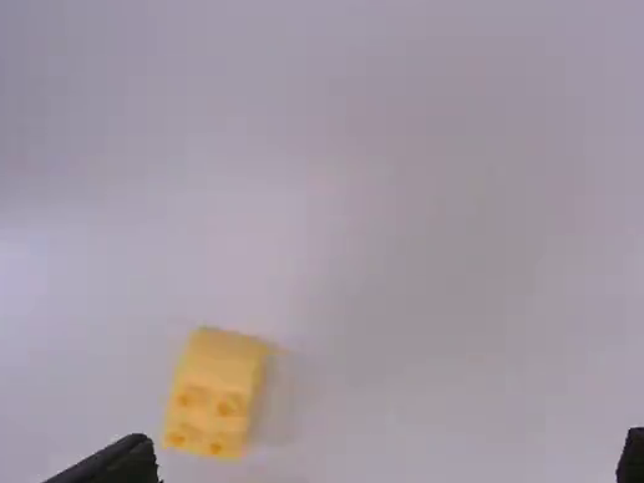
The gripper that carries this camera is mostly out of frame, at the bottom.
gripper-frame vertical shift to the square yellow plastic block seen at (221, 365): down by 4 centimeters
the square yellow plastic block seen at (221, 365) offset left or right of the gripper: left by 7 centimeters
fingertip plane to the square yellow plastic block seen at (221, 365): 9 centimeters
